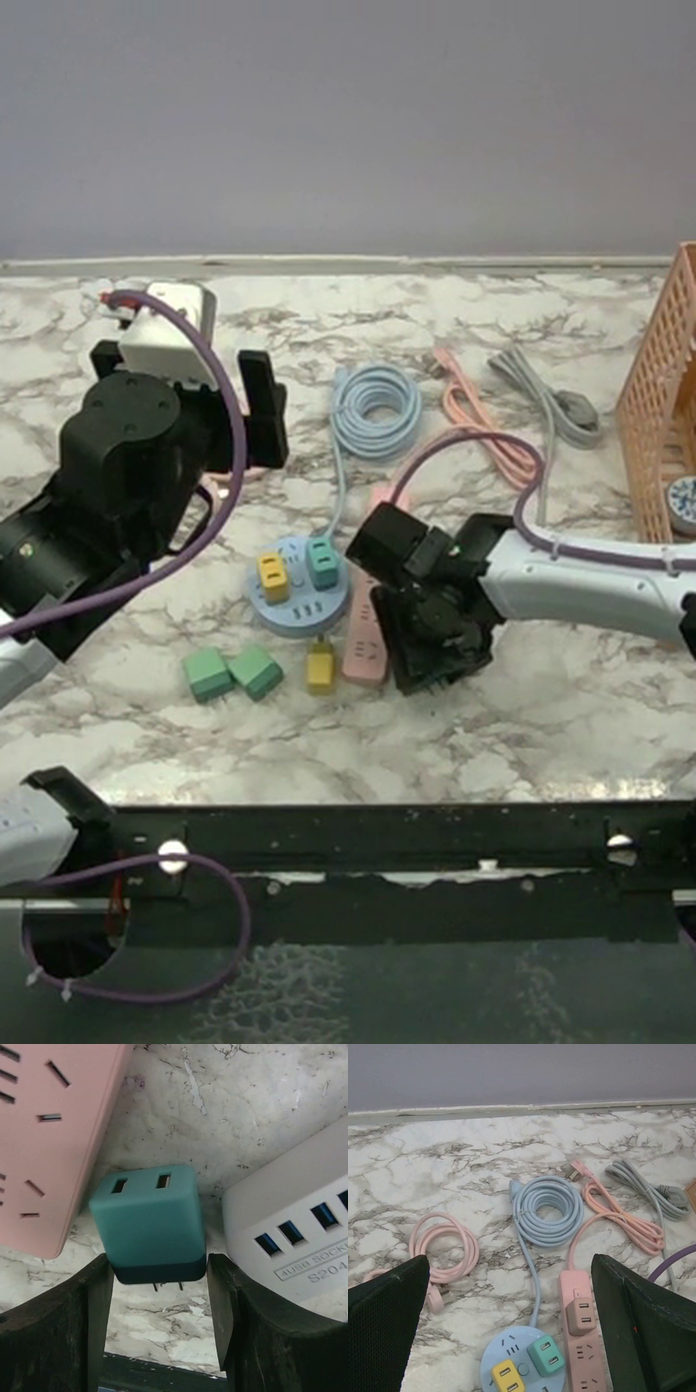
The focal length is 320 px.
Would the gripper still be short of the round blue hub located at column 502, row 1348 after advancing 3 centimeters in the direction it points?
Options: Yes | No
Answer:
Yes
Which way must you shift to be aligned with the round blue hub located at column 502, row 1348: left or right?
Options: left | right
Answer:
left
